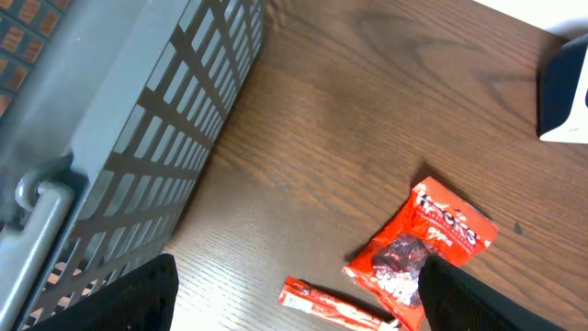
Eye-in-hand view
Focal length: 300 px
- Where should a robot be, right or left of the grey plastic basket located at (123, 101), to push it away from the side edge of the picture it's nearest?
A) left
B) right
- A
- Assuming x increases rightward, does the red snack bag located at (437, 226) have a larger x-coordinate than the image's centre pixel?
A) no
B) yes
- B
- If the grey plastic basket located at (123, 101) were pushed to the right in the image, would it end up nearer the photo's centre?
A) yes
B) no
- A
